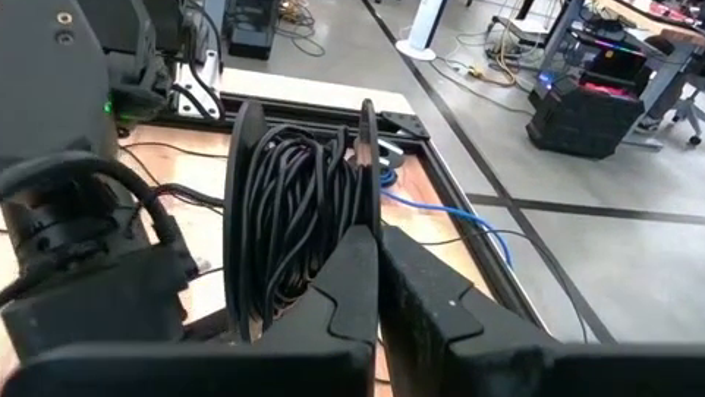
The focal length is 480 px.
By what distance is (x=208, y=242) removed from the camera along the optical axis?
44.5 centimetres

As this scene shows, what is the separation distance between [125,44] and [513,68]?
3.70 meters

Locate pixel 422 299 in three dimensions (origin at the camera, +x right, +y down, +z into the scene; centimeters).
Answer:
(1.0, 1.5, 7.2)

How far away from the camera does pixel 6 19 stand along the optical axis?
159 millimetres

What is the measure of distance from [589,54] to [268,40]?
1964mm

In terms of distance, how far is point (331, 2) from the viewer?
3.79m

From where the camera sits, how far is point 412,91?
2.85 m

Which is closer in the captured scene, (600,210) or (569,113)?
(600,210)

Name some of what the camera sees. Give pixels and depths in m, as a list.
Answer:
- coil (295, 217): 0.121 m

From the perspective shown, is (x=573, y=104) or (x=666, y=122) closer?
(x=573, y=104)

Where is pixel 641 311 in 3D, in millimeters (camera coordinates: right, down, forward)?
(1087, 422, 1854)

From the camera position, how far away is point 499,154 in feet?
8.24

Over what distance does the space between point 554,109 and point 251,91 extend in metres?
2.31

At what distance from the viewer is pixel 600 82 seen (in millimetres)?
2701

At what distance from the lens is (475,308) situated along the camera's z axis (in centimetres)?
6.9

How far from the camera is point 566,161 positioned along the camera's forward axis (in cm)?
266.7

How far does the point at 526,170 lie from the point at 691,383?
258.9 centimetres

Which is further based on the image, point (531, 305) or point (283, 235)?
point (531, 305)
